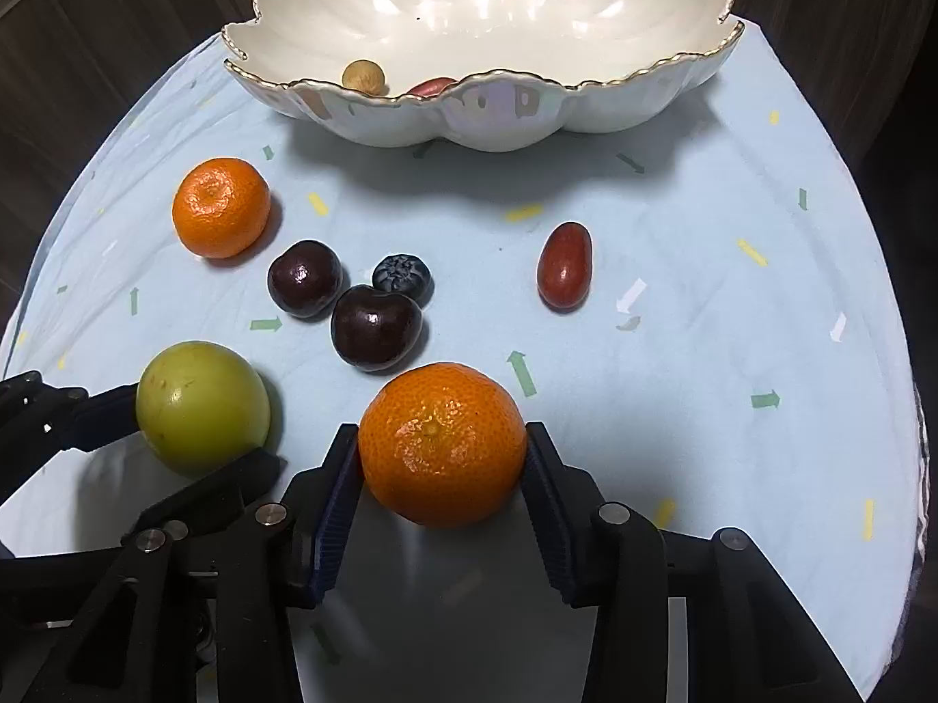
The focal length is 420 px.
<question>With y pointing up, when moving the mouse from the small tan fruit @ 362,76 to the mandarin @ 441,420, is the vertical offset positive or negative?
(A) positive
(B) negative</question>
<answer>B</answer>
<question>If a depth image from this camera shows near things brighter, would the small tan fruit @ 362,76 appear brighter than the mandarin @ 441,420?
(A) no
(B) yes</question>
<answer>A</answer>
